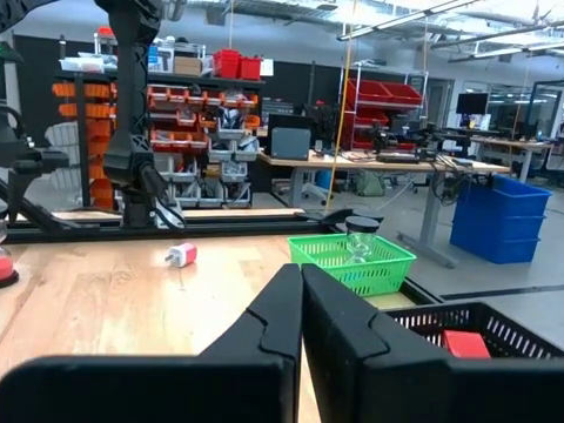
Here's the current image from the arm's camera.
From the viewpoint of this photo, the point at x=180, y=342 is forty centimetres away.
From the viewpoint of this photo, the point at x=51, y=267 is fifty-four centimetres away.
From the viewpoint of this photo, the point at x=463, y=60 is five hundred eleven centimetres away.
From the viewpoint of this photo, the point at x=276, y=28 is four hundred seventy-nine centimetres away.
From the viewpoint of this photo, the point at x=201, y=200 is two hundred twenty-eight centimetres away.
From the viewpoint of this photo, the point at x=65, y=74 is two hundred twenty centimetres away.
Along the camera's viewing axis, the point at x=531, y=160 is five hundred seventy-two centimetres out.
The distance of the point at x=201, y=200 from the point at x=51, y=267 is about one hundred seventy-six centimetres.
